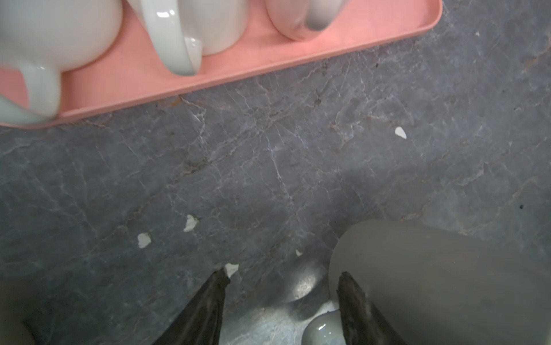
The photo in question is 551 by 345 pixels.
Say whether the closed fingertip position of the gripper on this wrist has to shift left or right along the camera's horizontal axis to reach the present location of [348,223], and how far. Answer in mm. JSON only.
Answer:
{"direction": "right", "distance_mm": 54}

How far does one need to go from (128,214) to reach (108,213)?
0.038ft

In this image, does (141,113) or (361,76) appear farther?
(361,76)

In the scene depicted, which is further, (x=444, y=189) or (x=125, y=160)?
(x=444, y=189)

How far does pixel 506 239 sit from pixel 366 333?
218 millimetres

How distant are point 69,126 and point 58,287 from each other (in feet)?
0.309

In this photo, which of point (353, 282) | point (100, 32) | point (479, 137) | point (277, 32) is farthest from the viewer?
point (479, 137)

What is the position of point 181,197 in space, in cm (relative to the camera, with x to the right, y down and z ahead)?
(-7.0, 1.7, 13.5)

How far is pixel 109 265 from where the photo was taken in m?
0.121

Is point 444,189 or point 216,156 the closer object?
point 216,156

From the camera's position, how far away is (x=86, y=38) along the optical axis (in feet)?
0.385

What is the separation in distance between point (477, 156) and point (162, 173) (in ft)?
0.929

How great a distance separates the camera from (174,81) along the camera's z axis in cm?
14.2

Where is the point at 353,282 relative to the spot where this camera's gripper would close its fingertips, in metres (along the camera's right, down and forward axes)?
(0.032, -0.006, -0.011)

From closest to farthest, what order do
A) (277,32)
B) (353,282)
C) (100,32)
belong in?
(353,282) < (100,32) < (277,32)

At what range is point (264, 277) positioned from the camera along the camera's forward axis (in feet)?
0.449

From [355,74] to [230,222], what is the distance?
0.533 feet

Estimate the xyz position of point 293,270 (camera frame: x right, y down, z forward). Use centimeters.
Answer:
(0.8, 6.8, 14.1)

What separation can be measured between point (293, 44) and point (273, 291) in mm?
185

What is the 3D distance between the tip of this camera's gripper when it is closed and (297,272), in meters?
0.052

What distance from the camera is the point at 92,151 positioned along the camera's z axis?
12.9 centimetres

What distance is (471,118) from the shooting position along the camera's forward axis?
0.644 feet

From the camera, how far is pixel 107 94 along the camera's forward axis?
0.434 feet

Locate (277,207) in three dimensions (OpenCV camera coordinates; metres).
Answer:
(-0.003, 0.026, 0.146)

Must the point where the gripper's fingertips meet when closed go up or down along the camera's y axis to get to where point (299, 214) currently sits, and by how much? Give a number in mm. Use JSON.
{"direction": "up", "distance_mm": 19}

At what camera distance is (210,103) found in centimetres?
14.9

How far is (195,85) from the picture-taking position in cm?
13.5
